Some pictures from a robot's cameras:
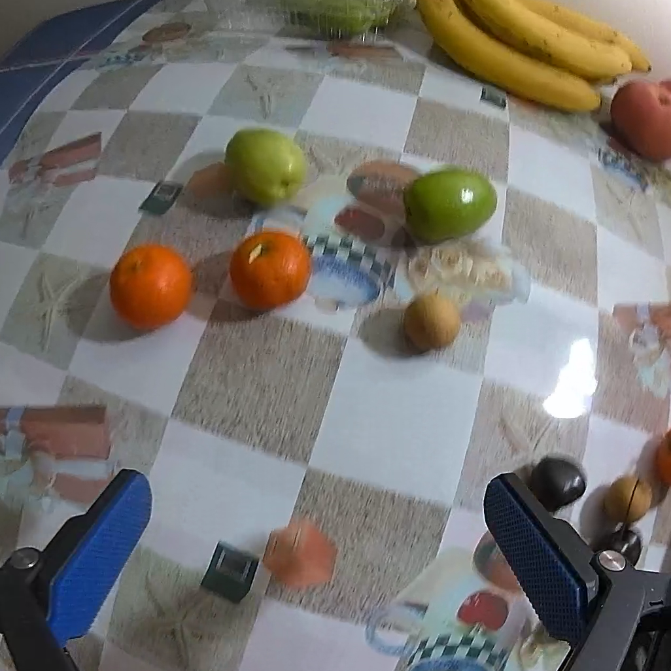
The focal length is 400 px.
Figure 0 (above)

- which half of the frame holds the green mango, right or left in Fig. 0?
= right
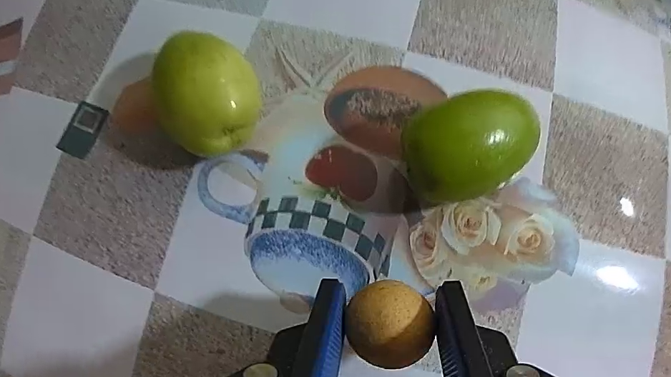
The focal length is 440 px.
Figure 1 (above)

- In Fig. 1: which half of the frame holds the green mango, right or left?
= right
